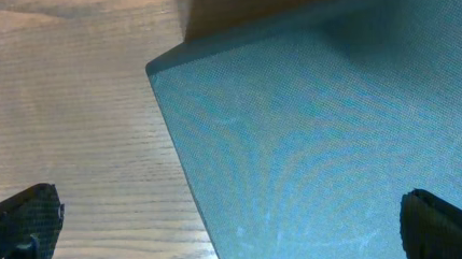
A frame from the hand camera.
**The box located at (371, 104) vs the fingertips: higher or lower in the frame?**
In the frame, the box located at (371, 104) appears higher than the fingertips.

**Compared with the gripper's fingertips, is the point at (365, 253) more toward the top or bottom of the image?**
The point at (365, 253) is closer to the bottom edge than the gripper's fingertips.

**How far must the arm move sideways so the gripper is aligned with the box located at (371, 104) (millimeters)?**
Maybe 58 mm to the right.

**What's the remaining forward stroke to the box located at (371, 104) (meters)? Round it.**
It's 0.05 m.

